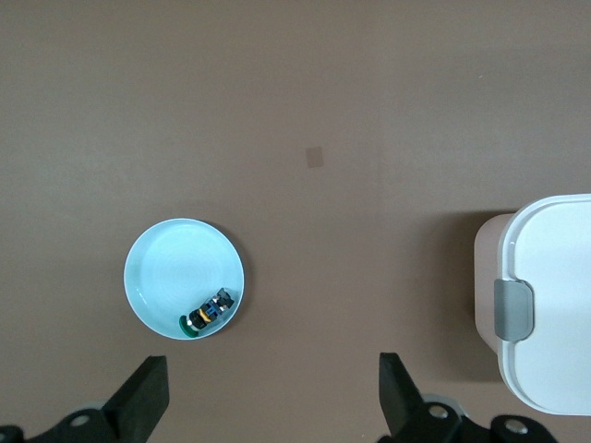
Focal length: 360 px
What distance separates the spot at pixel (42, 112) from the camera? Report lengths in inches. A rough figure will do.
Looks like 22in.
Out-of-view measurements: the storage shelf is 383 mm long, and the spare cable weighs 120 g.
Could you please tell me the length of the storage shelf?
The storage shelf is 383 mm long.
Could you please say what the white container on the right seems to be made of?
It seems to be made of plastic.
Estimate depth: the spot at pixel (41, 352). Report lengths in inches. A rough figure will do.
Maybe 23in.
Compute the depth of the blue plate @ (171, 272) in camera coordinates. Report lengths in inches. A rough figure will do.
Approximately 22in.
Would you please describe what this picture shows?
A round light blue plate holding a small multicoloured object sits on a brownish surface, with a white lidded container at the right and dark gripper parts along the bottom edge.
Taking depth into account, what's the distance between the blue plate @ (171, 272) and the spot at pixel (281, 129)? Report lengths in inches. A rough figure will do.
Somewhere around 11in.
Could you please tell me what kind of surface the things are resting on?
They are resting on a plain, smooth brownish surface.
